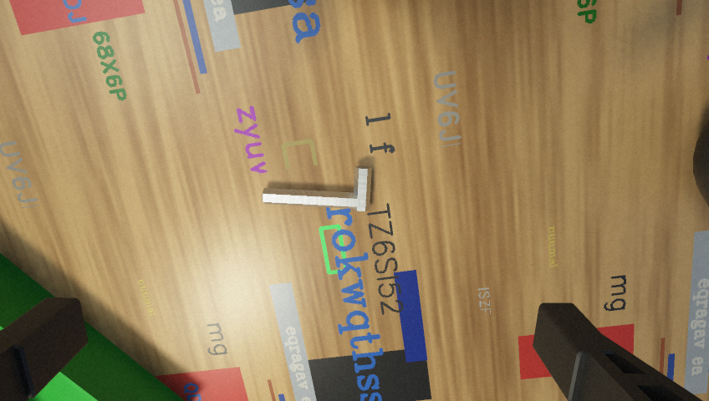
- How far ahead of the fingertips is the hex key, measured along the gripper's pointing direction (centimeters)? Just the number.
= 9.4
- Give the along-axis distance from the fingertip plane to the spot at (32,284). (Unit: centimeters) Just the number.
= 10.2
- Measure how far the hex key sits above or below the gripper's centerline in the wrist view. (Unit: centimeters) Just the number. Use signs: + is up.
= 0.3
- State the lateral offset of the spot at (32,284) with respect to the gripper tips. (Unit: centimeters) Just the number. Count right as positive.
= -15.4
